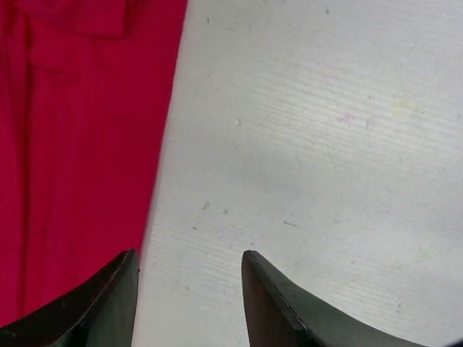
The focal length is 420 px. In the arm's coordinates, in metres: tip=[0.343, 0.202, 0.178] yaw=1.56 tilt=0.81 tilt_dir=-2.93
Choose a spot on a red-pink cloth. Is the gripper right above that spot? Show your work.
Red-pink cloth: pixel (50, 45)
Going straight down, the gripper lands at: (241, 213)
Gap right in the picture ≈ -0.145 m
Gap up in the picture ≈ 0.126 m
Picture right, in the arm's axes = (cos(yaw), sin(yaw)) = (cos(1.56), sin(1.56)) = (0.011, 1.000)
Picture up, in the arm's axes = (-sin(yaw), cos(yaw)) = (-1.000, 0.011)
Move = gap right × picture right + gap up × picture up = -0.145 × (0.011, 1.000) + 0.126 × (-1.000, 0.011) = (-0.128, -0.144) m
New position = tip + move = (0.343, 0.202) + (-0.128, -0.144) = (0.215, 0.058) m
Distance to move = √((-0.128)² + (-0.144)²) = 0.193 m
Lined up (within 0.02 m)? 0.193 ≥ 0.02, so no
